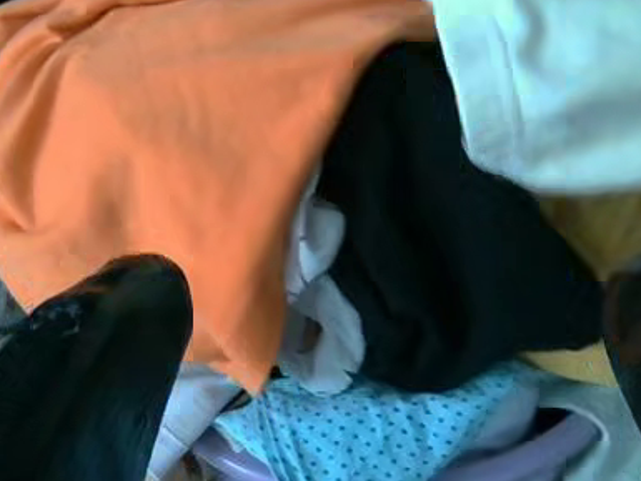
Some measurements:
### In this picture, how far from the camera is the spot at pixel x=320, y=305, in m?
0.297 metres

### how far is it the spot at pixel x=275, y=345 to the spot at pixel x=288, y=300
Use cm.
2.0 centimetres

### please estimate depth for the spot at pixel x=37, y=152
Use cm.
31.6 centimetres

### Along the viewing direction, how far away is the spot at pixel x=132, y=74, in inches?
10.9 inches

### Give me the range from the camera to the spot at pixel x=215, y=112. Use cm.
26.1 centimetres

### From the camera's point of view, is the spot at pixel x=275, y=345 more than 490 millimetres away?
no

